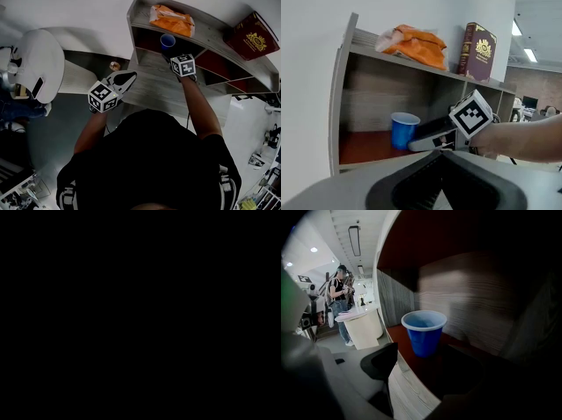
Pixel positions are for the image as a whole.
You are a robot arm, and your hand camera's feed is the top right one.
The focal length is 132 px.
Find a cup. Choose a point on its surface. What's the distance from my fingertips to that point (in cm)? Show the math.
Where the fingertips would meet: pixel (448, 147), depth ≈ 11.0 cm
Cup: pixel (403, 129), depth ≈ 30.0 cm
Forward = object depth - fingertip depth = 30.0 - 11.0 = 19.0 cm
Right of the fingertips ≈ -9.4 cm
Down from the fingertips ≈ 4.9 cm
Distance = sqrt(forward^2 + right^2 + down^2) = sqrt(19.0^2 + (-9.4)^2 + 4.9^2) = 21.8 cm
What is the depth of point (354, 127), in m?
0.32
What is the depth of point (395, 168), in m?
0.08
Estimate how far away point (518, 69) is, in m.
4.82
